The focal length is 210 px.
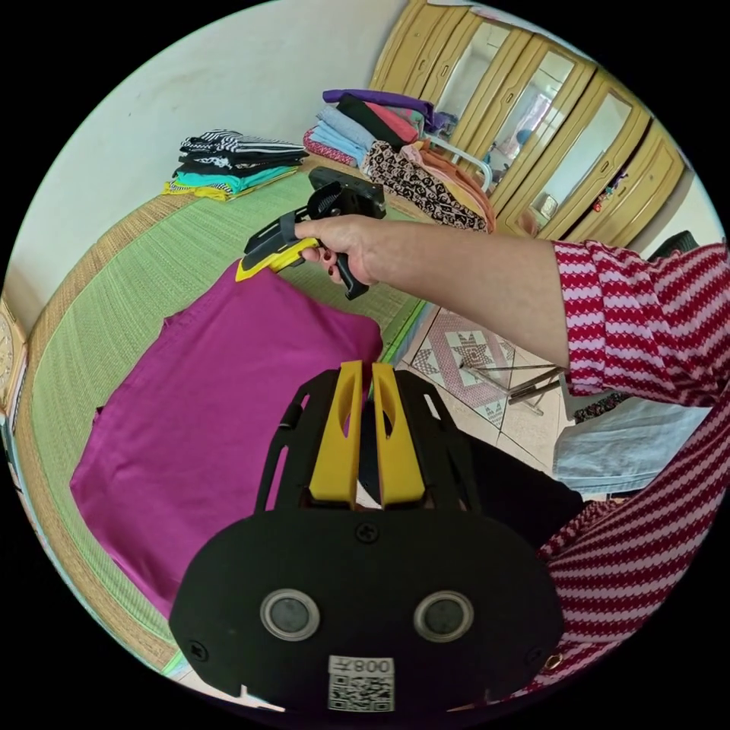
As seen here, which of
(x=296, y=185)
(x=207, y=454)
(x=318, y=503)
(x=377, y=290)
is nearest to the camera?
(x=318, y=503)

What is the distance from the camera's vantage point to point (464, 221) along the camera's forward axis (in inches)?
30.33

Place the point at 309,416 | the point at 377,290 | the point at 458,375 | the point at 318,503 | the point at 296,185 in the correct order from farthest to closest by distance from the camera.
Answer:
1. the point at 458,375
2. the point at 296,185
3. the point at 377,290
4. the point at 309,416
5. the point at 318,503

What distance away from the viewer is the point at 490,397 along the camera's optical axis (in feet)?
4.298

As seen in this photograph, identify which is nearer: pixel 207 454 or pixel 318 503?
pixel 318 503

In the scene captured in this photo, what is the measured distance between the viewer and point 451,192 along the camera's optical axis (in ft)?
2.393

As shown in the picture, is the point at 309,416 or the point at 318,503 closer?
the point at 318,503

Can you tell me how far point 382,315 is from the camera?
453 mm

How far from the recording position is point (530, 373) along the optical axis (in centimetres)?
148.6

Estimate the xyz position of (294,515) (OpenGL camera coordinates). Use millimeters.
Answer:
(-21, -40, -50)

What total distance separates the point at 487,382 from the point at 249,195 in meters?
1.651

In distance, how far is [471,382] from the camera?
4.286 ft

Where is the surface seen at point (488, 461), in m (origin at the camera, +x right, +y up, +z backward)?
(0.185, -0.138, -0.283)

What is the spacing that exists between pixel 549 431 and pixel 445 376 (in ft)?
3.787

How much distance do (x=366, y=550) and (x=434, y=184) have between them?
1.167m

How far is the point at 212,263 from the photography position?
0.410 meters

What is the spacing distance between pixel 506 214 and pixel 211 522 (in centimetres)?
214.1

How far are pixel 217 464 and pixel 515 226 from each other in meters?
2.092

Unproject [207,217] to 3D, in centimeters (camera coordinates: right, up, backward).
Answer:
(-54.5, 52.4, -47.6)

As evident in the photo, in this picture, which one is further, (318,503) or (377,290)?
(377,290)

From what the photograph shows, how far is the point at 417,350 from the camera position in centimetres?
128.8

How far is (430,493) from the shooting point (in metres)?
0.062

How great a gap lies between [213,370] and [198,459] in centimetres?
14.1
